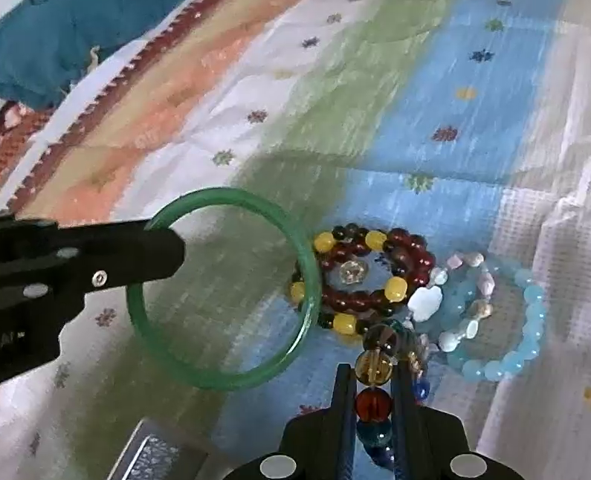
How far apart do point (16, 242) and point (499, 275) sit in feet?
0.791

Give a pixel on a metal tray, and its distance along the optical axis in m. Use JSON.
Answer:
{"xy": [152, 468], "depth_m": 0.204}

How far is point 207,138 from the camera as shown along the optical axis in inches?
17.07

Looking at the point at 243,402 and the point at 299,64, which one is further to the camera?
the point at 299,64

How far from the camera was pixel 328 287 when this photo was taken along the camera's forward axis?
28.7 centimetres

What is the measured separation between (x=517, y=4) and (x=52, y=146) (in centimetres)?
62.1

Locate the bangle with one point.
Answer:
[232, 380]

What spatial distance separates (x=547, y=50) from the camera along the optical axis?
13.95 inches

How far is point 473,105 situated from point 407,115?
0.181 ft

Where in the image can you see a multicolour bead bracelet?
(377,365)

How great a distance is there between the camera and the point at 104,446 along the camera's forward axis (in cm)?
26.0

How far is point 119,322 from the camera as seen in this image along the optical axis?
12.66 inches

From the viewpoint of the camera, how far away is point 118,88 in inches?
24.02

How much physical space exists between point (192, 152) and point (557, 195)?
319mm

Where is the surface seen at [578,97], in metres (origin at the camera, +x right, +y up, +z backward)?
(0.223, 0.121, -0.307)

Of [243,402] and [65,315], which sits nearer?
[65,315]

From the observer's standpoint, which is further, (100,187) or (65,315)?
(100,187)

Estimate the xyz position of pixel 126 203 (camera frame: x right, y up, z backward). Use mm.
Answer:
(-161, 35, -412)

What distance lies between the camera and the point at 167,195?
1.303 ft

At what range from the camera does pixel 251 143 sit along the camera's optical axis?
15.97 inches
